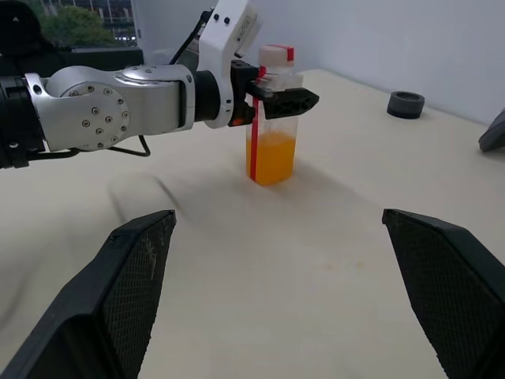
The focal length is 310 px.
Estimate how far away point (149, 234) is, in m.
0.080
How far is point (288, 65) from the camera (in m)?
0.321
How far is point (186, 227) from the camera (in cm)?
32.7
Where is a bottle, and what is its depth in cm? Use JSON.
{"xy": [271, 144], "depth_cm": 36.7}
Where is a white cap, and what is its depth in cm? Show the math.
Pixel: (274, 55)
Edges: (259, 55), (293, 55)
Size in the image = 293 - 259 = 34 px
Actual size: about 3.6 cm
Distance from the camera = focal length * actual size / size in the image = 310 * 3.6 / 34 = 32.8 cm
